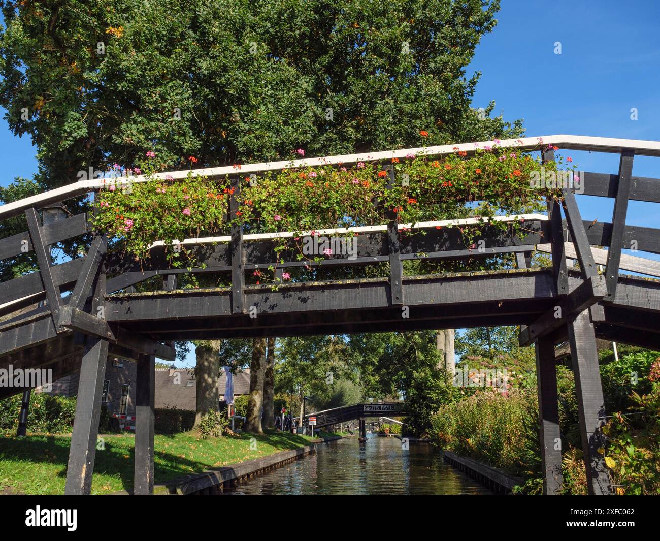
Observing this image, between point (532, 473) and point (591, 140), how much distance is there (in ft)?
21.1

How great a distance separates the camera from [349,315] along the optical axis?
27.6ft

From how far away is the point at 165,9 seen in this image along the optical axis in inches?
594

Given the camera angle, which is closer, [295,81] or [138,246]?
[138,246]

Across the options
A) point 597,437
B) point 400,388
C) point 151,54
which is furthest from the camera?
point 400,388

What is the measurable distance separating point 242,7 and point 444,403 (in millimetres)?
23880

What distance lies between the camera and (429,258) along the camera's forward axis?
8.31 m

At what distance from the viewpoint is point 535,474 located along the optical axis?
10148 millimetres

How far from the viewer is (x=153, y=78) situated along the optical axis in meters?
14.4

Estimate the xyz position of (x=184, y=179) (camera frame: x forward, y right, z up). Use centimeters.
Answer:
(777, -205, 128)

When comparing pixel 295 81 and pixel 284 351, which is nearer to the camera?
pixel 295 81

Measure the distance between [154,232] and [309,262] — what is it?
2.18 metres

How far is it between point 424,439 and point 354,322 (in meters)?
30.3

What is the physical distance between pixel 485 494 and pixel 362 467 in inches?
386

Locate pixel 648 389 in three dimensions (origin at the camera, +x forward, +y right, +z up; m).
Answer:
(10.20, 5.87, -2.20)

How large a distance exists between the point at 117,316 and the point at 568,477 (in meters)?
6.91

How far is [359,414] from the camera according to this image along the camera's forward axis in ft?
182

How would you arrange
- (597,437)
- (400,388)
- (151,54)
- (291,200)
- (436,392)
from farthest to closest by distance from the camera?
1. (400,388)
2. (436,392)
3. (151,54)
4. (291,200)
5. (597,437)

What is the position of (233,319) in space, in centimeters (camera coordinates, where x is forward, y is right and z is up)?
(836, -145, -74)

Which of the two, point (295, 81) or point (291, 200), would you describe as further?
point (295, 81)

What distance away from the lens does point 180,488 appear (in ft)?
35.5

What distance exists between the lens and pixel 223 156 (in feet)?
54.7

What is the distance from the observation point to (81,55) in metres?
14.9
